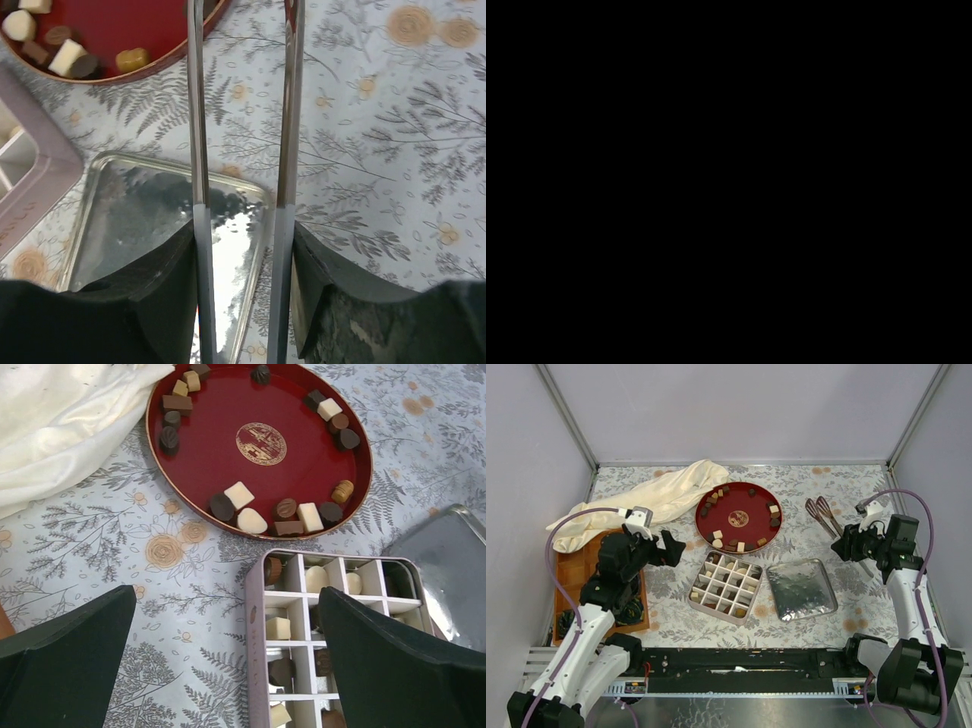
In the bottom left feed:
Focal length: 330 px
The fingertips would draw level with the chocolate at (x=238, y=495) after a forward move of 20.7 centimeters.
